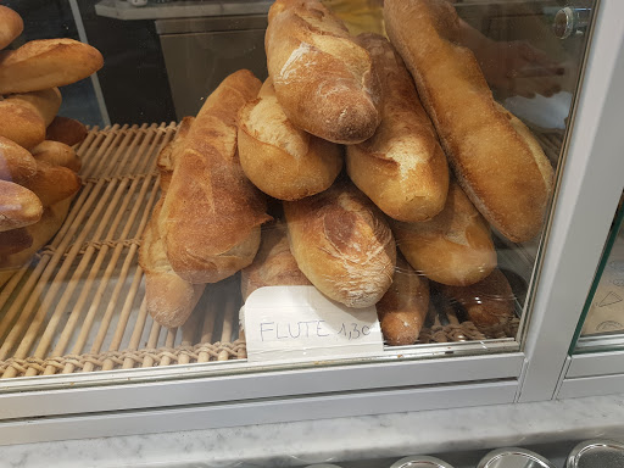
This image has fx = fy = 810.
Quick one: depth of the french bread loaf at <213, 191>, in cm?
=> around 75.0cm
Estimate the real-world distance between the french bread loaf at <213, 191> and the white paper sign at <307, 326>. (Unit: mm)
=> around 151mm
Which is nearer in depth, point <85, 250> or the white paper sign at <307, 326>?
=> the white paper sign at <307, 326>
